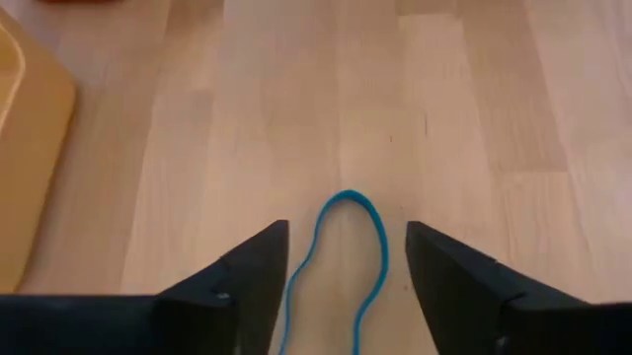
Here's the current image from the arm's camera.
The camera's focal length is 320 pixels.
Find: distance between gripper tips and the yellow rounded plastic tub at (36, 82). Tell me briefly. Around 23.0 centimetres, I'd say.
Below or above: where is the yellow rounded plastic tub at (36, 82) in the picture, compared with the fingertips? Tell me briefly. The yellow rounded plastic tub at (36, 82) appears above the fingertips in the picture.
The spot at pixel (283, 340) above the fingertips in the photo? No.
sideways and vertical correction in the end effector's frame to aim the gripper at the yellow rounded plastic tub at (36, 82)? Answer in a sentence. You'd move 19.3 centimetres to the left and 4.5 centimetres up.
